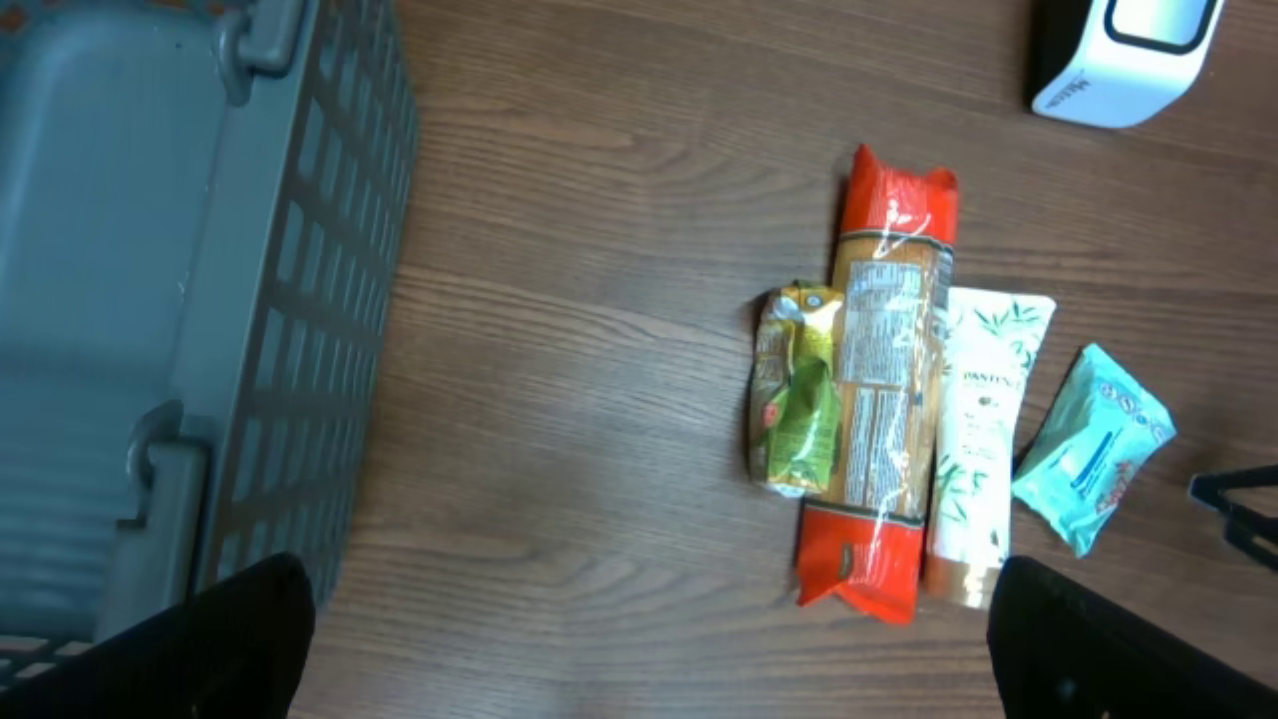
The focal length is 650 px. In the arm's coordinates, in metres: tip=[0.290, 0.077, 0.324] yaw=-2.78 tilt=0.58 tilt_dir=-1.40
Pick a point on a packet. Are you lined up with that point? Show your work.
Packet: pixel (791, 386)
Spot straight below the gripper: (576, 469)
Error right in the picture ≈ 0.129 m
Error up in the picture ≈ 0.053 m
Picture right, in the arm's axes = (cos(yaw), sin(yaw)) = (cos(-2.78), sin(-2.78)) = (-0.935, -0.354)
Picture up, in the arm's axes = (-sin(yaw), cos(yaw)) = (0.354, -0.935)
Move = error right × picture right + error up × picture up = 0.129 × (-0.935, -0.354) + 0.053 × (0.354, -0.935) = (-0.102, -0.095) m
New position = tip + move = (0.290, 0.077) + (-0.102, -0.095) = (0.188, -0.018) m
Distance to move = √((-0.102)² + (-0.095)²) = 0.139 m
Lined up (within 0.02 m)? 0.139 ≥ 0.02, so no
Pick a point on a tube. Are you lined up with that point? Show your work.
Tube: pixel (995, 328)
Spot straight below the gripper: (576, 469)
Error right in the picture ≈ 0.281 m
Error up in the picture ≈ 0.096 m
Picture right, in the arm's axes = (cos(yaw), sin(yaw)) = (cos(-2.78), sin(-2.78)) = (-0.935, -0.354)
Picture up, in the arm's axes = (-sin(yaw), cos(yaw)) = (0.354, -0.935)
Move = error right × picture right + error up × picture up = 0.281 × (-0.935, -0.354) + 0.096 × (0.354, -0.935) = (-0.229, -0.189) m
New position = tip + move = (0.290, 0.077) + (-0.229, -0.189) = (0.061, -0.112) m
Distance to move = √((-0.229)² + (-0.189)²) = 0.297 m
Lined up (within 0.02 m)? 0.297 ≥ 0.02, so no
